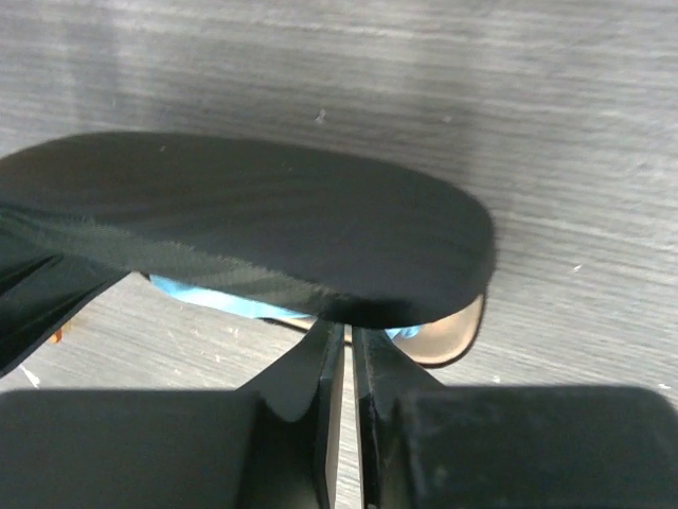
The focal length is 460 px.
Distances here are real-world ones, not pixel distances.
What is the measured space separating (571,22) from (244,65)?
10.8 cm

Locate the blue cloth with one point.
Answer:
(218, 299)

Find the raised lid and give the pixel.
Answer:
[229, 228]

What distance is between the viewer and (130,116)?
0.196m

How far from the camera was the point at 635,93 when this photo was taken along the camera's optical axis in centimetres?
12.7

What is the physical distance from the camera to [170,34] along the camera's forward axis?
0.175 m

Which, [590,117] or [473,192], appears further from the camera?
[473,192]

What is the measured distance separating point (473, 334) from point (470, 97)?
87 mm

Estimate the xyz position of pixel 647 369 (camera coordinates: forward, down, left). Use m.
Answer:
(0.155, 0.040, -0.108)

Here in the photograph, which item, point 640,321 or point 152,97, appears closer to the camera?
point 640,321

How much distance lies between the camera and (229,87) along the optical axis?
0.174 m

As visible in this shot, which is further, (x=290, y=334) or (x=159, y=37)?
(x=290, y=334)

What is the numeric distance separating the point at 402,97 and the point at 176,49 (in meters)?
0.090

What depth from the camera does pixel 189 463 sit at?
0.100 feet

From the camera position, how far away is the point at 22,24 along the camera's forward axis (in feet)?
0.653

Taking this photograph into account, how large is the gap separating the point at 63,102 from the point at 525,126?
195 millimetres

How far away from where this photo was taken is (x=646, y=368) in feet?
0.507

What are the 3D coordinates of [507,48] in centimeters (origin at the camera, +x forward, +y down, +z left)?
(13.4, -6.1, -5.0)

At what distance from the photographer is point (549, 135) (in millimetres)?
139
